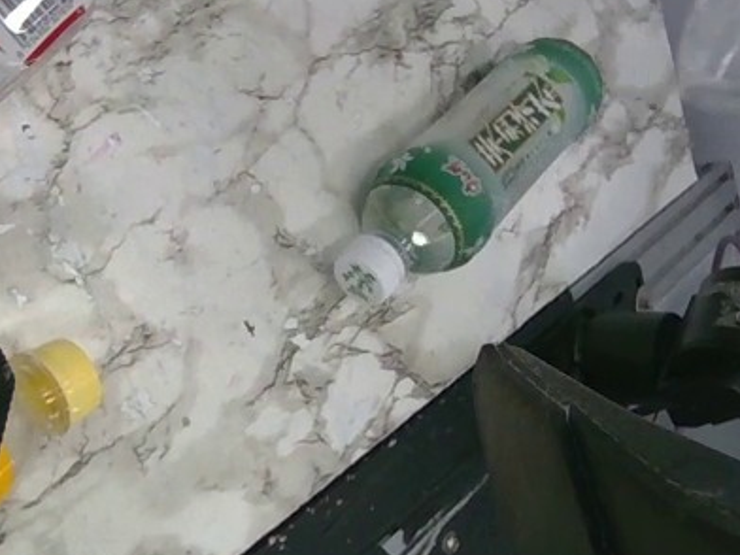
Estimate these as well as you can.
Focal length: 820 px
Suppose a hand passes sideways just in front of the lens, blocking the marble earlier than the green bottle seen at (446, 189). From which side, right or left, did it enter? left
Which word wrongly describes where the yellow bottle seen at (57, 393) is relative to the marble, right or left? right
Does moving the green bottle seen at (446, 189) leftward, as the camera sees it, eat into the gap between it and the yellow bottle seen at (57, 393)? yes
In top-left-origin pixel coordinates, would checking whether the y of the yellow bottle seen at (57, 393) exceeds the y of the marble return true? yes
